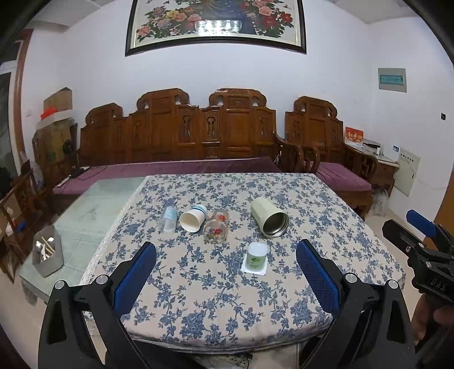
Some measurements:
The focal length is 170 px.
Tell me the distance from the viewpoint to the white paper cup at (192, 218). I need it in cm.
51.4 cm

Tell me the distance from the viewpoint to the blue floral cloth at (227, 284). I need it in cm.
37.0 cm

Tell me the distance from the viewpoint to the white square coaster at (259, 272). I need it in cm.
40.0 cm

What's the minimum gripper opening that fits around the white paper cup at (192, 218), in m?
0.064 m

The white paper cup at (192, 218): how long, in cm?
9.9 cm

